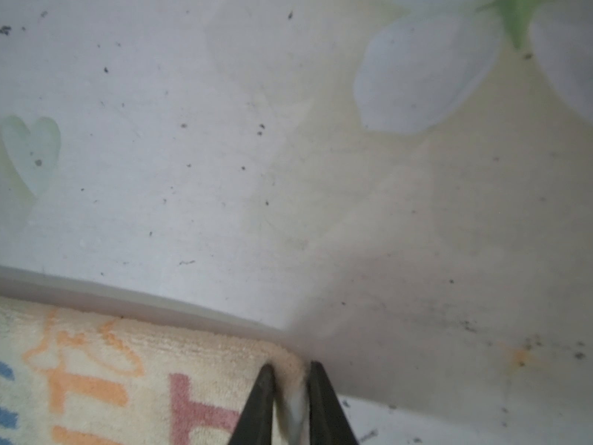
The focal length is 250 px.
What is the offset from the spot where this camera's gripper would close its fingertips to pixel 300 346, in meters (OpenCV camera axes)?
(0.004, -0.010, 0.003)

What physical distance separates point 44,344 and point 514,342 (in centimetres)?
18.6

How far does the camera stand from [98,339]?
101 millimetres

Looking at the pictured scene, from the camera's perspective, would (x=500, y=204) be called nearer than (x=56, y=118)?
Yes

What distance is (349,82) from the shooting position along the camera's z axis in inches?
3.35

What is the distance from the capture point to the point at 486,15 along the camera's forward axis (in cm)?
7.7

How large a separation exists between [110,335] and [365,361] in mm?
104

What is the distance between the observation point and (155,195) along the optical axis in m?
0.101

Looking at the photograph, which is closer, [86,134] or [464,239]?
[464,239]

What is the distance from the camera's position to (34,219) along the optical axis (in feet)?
0.374

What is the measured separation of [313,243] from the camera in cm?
9.1

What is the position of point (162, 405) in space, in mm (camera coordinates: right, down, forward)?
(-56, 72, 100)

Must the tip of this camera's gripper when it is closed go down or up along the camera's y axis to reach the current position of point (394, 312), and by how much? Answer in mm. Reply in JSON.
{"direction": "up", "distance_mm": 25}

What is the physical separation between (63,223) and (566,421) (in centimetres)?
20.5

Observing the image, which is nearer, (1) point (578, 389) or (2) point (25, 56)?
(1) point (578, 389)

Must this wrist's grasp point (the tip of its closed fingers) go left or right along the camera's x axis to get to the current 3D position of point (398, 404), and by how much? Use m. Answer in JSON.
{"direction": "right", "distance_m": 0.040}

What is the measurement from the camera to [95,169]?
0.106 m

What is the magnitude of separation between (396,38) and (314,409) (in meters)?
0.108

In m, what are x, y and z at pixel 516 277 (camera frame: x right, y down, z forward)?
(0.070, 0.017, 0.080)

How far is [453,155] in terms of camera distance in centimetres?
8.1

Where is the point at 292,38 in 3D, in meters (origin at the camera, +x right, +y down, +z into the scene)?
(-0.001, -0.058, 0.087)

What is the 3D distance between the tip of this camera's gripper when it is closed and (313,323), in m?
0.021

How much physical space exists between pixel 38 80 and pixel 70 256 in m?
0.072

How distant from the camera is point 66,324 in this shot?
10.4 cm
